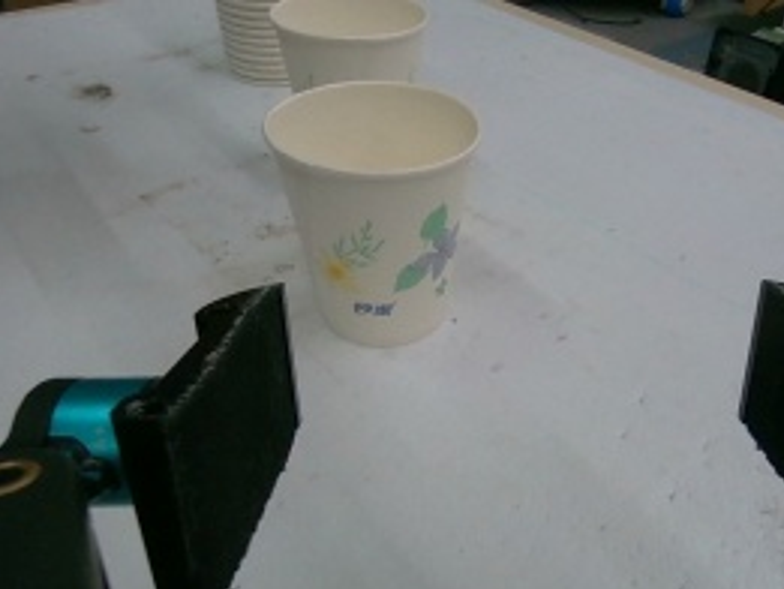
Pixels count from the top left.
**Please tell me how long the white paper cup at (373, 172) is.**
3.9 inches

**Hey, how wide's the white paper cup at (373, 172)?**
2.3 inches

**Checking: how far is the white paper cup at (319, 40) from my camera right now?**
11.1 inches

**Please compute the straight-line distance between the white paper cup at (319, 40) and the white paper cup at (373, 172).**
4.8 inches

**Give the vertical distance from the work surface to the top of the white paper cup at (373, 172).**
3.1 inches

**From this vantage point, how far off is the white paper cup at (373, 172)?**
7.8 inches

